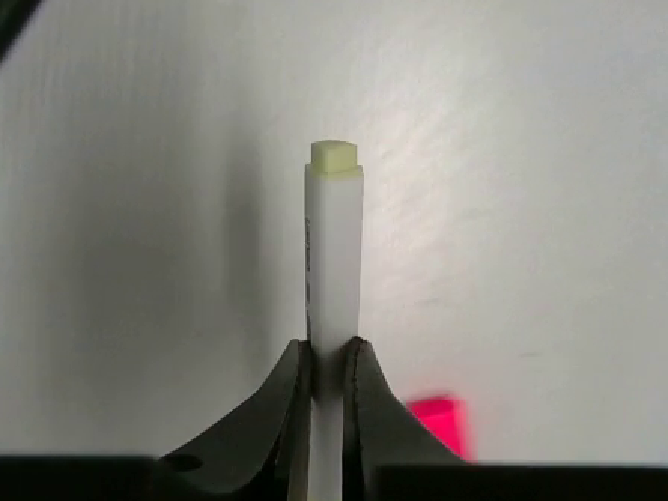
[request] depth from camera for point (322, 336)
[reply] 14.3 cm
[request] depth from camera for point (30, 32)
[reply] 22.4 cm
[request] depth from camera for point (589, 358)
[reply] 26.6 cm
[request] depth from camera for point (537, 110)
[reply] 24.5 cm
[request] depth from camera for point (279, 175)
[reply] 24.0 cm
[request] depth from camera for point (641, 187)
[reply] 25.4 cm
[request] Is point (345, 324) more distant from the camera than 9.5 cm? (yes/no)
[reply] yes
